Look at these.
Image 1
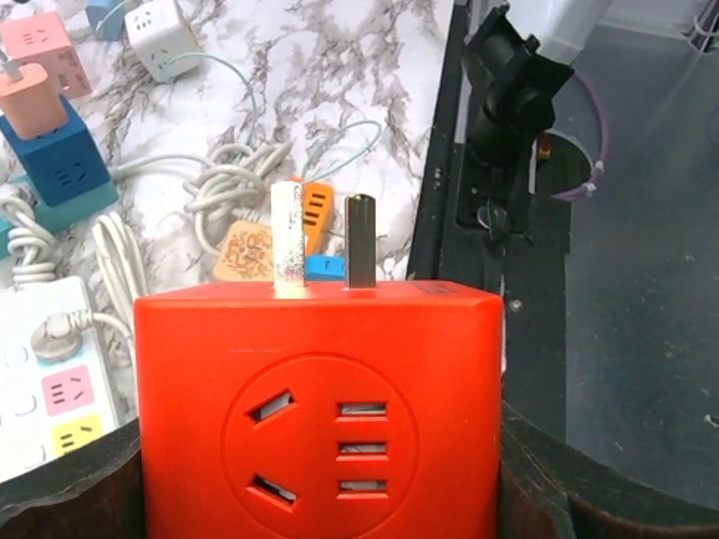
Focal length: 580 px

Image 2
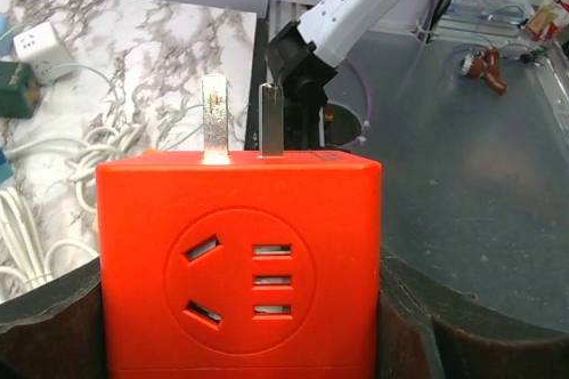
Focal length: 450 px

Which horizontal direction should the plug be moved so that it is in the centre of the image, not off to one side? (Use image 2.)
right

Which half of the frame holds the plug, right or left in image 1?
left

